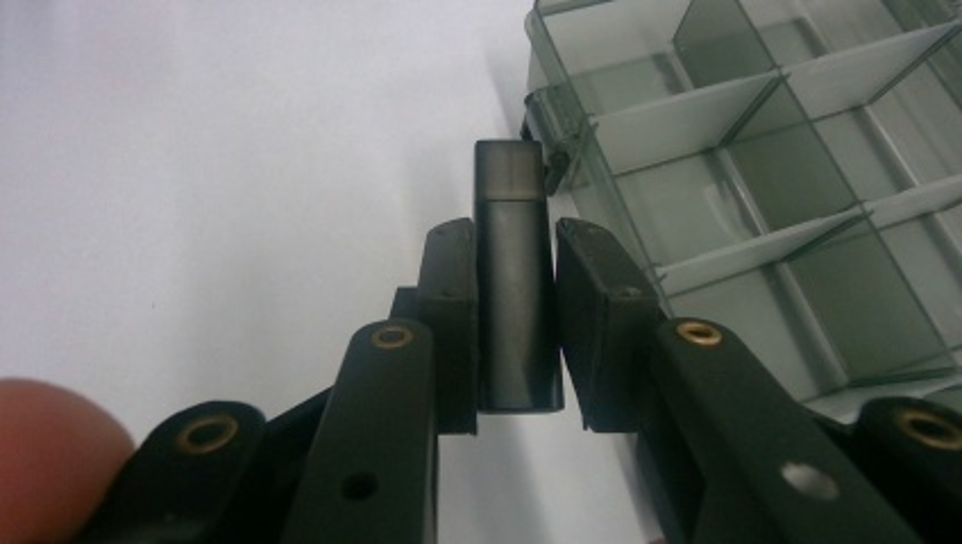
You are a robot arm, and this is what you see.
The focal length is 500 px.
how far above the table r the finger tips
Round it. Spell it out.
five centimetres
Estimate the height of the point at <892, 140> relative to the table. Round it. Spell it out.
zero centimetres
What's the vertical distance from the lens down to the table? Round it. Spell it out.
sixteen centimetres
